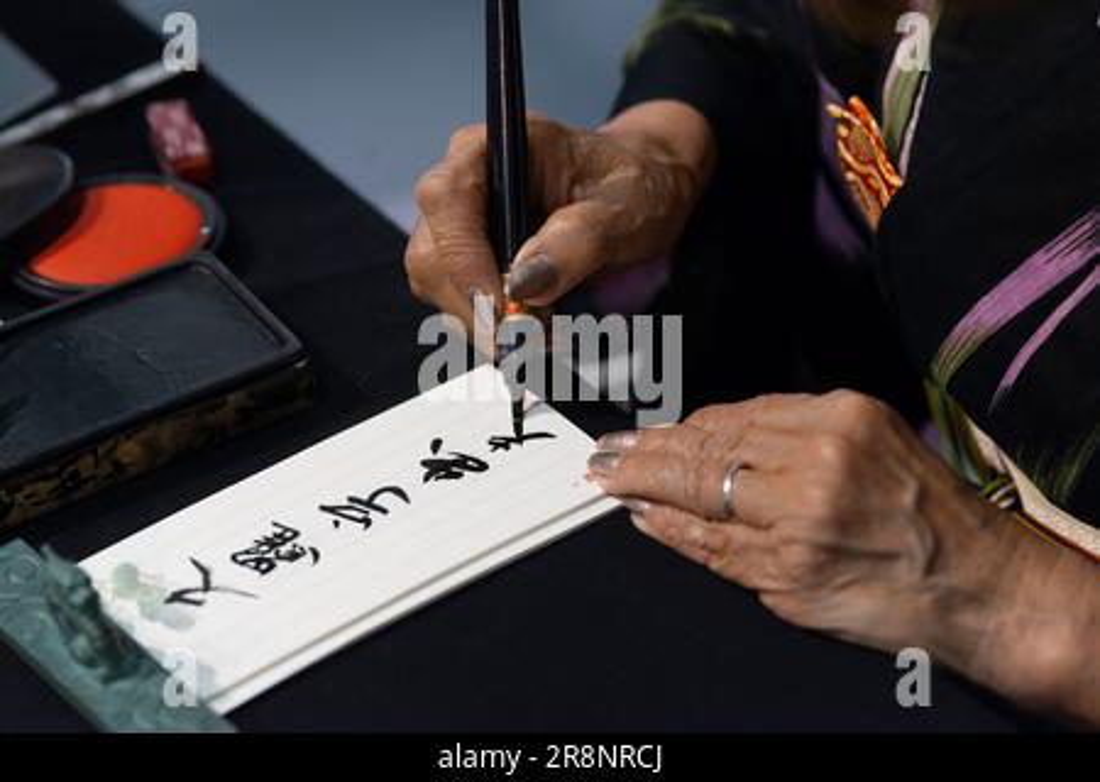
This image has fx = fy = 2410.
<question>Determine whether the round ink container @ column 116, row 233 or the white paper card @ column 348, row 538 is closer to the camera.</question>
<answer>The white paper card, it seems.</answer>
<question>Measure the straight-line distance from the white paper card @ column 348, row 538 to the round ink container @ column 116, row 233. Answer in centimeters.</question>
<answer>Close to 21.5 cm.</answer>
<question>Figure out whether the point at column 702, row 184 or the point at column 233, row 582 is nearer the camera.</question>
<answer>It's the point at column 233, row 582.</answer>
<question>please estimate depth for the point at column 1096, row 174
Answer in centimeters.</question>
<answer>Around 83.7 cm.</answer>
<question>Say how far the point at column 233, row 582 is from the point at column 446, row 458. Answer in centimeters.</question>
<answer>It's about 9.3 cm.</answer>
